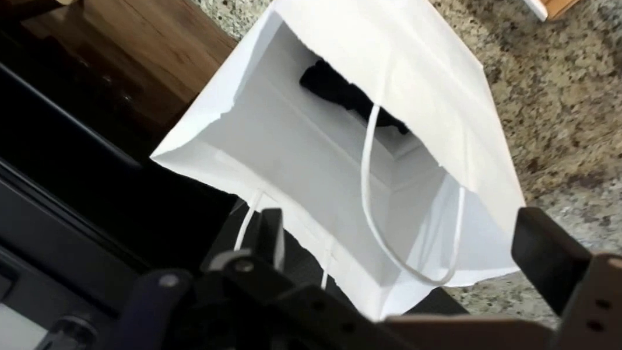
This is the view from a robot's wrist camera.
Question: Tell me how far into the scene the black socks at (336, 87) sits, measured from the camera. Measure in centimeters.
Answer: Measured from the camera, the black socks at (336, 87) is 52.1 cm away.

Question: From the camera's viewpoint, is the spot at (365, 334) closer in than the spot at (327, 123)?
Answer: Yep.

Question: Camera-wise, the spot at (192, 307) or the spot at (7, 233), which is closer?
Answer: Of the spot at (192, 307) and the spot at (7, 233), the shallower in depth is the spot at (192, 307).

Question: Tell me which of the spot at (64, 9) and the spot at (56, 204) sits nearer to the lens.
Answer: Weighing the spot at (64, 9) against the spot at (56, 204) for camera distance, the nearer is the spot at (56, 204).

Question: Can you estimate how far the black socks at (336, 87) is from the spot at (365, 334), in centimeters?
Answer: The estimated distance from the black socks at (336, 87) to the spot at (365, 334) is 46.0 cm.

Question: Tell me if the spot at (126, 272) is beyond 50 cm from the camera.
Answer: Yep.

